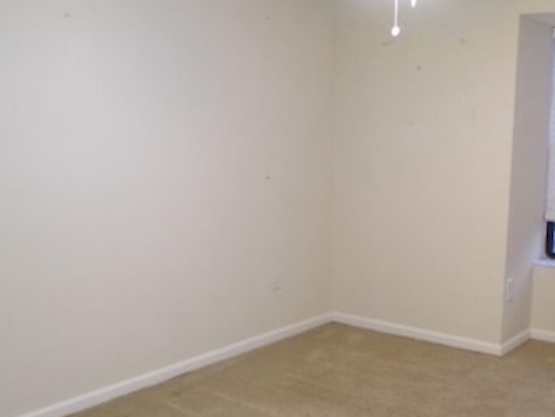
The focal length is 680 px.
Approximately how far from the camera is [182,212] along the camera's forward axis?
143 inches

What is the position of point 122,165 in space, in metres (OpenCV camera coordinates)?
(-0.73, -0.20, 3.34)

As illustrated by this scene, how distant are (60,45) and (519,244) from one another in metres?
2.70

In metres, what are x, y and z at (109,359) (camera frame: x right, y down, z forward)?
(-0.81, 0.73, 3.39)

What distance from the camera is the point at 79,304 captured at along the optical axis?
128 inches

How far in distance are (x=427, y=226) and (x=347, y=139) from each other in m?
0.79

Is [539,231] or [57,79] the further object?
[539,231]

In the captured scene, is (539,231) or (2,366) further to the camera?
(539,231)

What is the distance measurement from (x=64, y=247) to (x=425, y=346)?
7.15 ft

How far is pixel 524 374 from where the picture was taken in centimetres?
358

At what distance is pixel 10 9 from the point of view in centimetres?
288

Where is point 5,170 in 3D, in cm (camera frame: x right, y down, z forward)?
(-111, -15, 293)

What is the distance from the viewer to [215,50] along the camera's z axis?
365 cm

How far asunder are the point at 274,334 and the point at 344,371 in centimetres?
65

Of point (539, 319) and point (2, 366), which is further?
point (539, 319)

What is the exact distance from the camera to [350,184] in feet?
14.5

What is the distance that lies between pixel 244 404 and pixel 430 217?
5.34ft

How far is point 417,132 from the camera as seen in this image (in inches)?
160

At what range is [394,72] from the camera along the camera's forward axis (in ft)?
13.5

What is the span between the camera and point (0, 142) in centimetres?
291

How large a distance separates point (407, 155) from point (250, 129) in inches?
38.9
